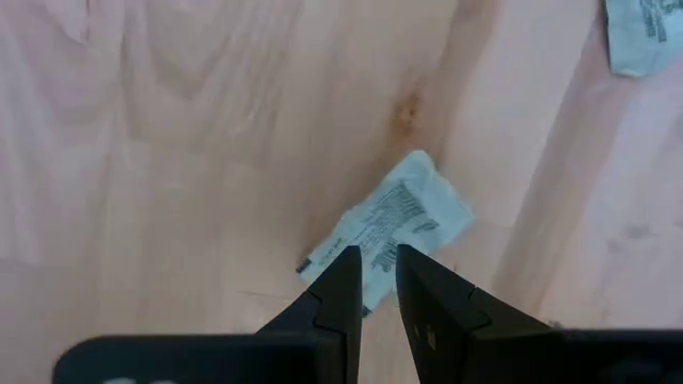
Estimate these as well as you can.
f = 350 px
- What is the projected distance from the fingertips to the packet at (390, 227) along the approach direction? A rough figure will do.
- Approximately 0.02 m.
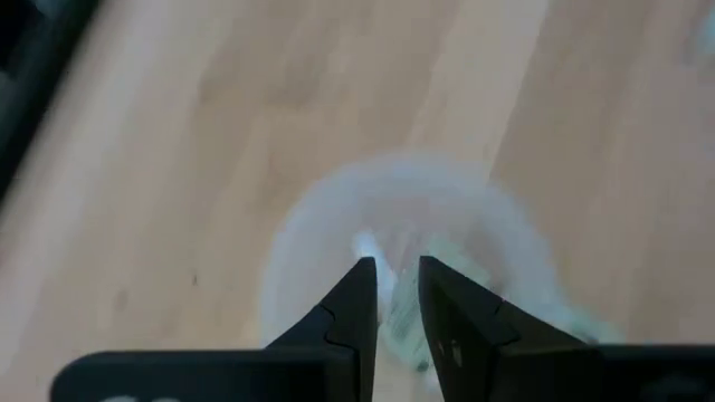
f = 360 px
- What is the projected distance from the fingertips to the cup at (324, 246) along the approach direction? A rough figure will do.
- Approximately 0.08 m.
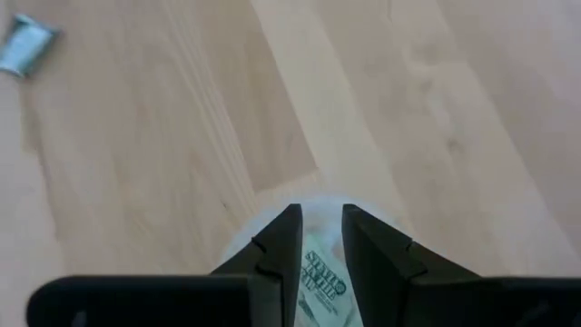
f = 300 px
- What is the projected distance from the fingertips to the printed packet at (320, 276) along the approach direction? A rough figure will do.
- Approximately 0.06 m.
